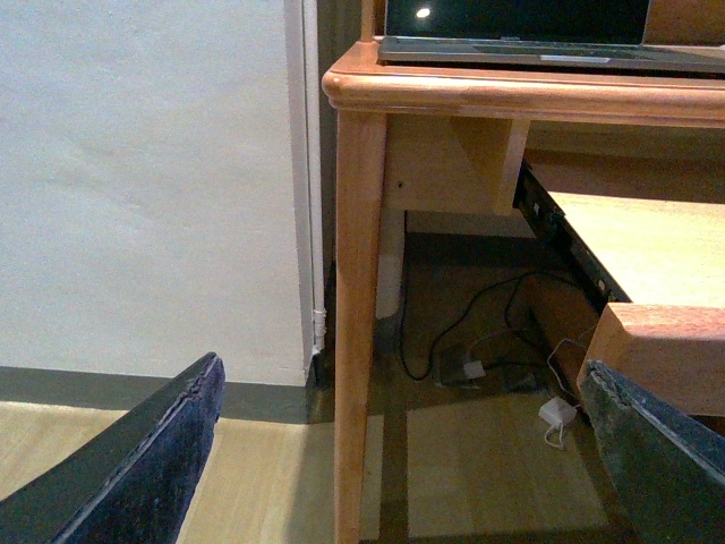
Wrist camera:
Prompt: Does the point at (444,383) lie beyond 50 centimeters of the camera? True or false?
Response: True.

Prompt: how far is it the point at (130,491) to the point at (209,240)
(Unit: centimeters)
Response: Approx. 71.9 centimeters.

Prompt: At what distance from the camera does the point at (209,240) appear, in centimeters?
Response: Approx. 74.6 centimeters.

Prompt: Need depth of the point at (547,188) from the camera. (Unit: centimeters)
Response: Approx. 34.7 centimeters.

